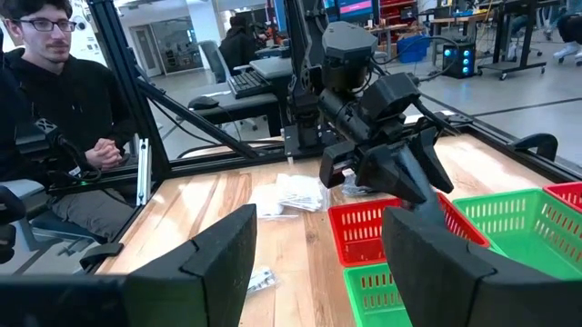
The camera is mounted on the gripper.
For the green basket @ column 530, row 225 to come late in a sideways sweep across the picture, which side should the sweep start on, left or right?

Left.

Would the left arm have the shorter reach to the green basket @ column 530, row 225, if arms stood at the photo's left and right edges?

No.

